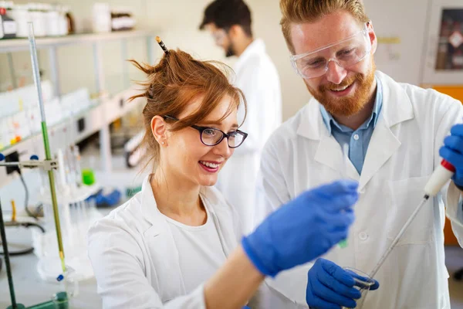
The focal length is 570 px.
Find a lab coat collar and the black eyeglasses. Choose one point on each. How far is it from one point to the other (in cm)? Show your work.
Lab coat collar: pixel (379, 136), depth ≈ 110.3 cm
Black eyeglasses: pixel (217, 135), depth ≈ 102.0 cm
Difference in the image plane ≈ 31.2 cm
Depth difference = 110.3 − 102.0 = 8.3 cm
Distance = √(difference in the image plane² + depth difference²) = √(31.2² + 8.3²) = 32.3 cm
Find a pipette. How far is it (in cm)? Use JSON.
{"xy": [428, 192], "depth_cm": 93.9}
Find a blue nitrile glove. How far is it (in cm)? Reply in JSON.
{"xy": [303, 228], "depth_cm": 79.1}
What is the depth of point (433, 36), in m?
2.133
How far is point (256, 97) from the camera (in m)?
1.913
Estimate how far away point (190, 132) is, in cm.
100.8
